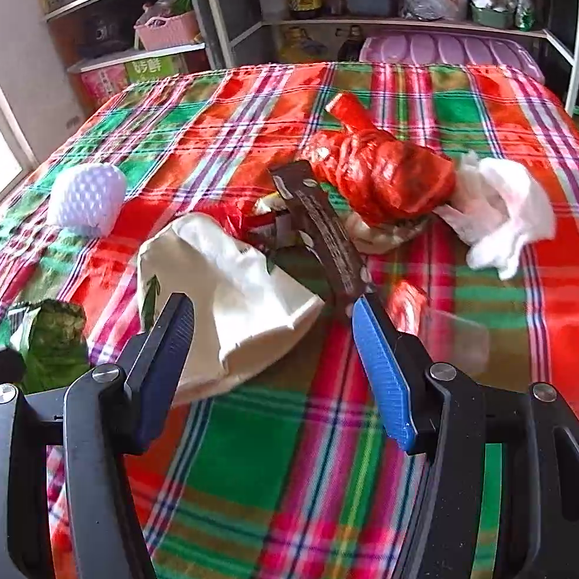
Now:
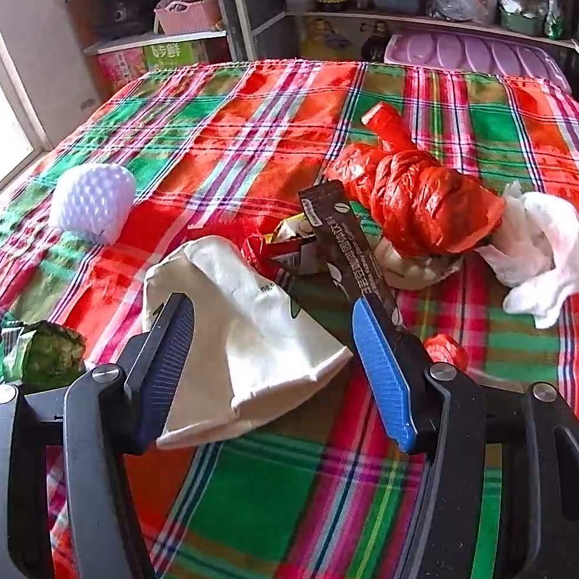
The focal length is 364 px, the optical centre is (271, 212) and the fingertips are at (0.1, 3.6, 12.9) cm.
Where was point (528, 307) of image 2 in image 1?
[489, 260]
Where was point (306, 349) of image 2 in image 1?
[283, 300]
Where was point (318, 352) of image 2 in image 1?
[294, 301]
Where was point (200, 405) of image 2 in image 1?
[192, 367]
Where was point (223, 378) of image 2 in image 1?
[211, 336]
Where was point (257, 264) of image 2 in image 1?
[237, 236]
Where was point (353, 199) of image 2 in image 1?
[322, 178]
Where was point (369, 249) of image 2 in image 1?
[336, 218]
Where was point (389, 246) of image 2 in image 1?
[357, 218]
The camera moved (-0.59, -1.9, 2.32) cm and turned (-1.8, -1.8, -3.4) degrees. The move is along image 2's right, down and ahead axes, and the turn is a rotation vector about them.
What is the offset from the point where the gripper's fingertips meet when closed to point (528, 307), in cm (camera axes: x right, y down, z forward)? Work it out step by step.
In image 1: (489, 260)
Lens distortion: too large to triangulate
Estimated depth: about 13.9 cm
Right of the camera: about 12.4 cm
Down from the camera: about 4.6 cm
From the fingertips = (right, down, depth) - fingertips = (12.4, 4.6, 13.9) - (0.1, 3.6, 12.9) = (12.3, 1.0, 1.0) cm
Between the fingers? no
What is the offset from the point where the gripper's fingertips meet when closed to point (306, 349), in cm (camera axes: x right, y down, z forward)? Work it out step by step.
In image 1: (283, 300)
Lens distortion: too large to triangulate
Estimated depth: about 13.3 cm
Right of the camera: about 1.4 cm
Down from the camera: about 5.3 cm
From the fingertips = (right, down, depth) - fingertips = (1.4, 5.3, 13.3) - (0.1, 3.6, 12.9) = (1.3, 1.7, 0.4) cm
Between the fingers? maybe
